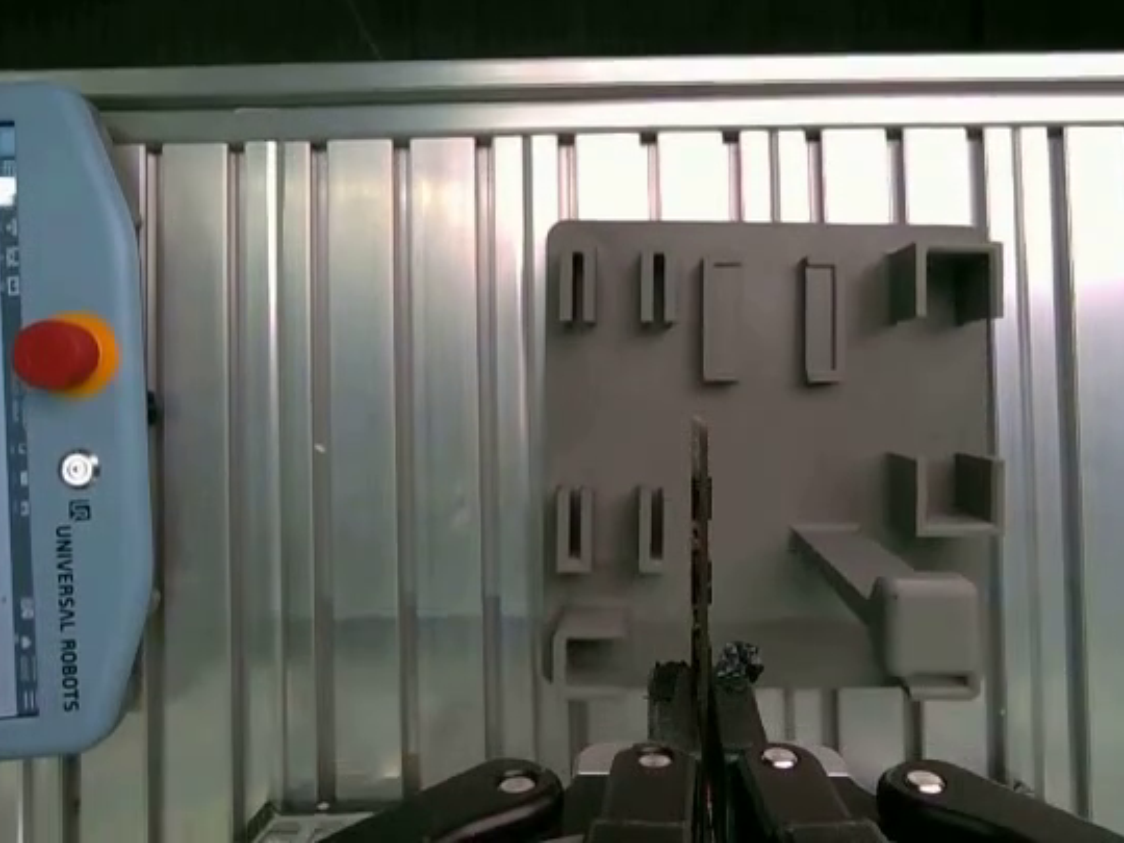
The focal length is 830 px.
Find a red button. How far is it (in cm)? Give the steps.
Location: (57, 354)
Opposite edges: (57, 319), (57, 390)
Size in pixels = 390 - 319 = 71 px
Physical size ≈ 2.9 cm
Distance = focal length · physical size / size in pixels = 830 · 2.9 / 71 = 33.9 cm
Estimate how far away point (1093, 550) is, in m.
0.39
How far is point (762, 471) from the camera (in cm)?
38.6
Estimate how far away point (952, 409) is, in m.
0.39
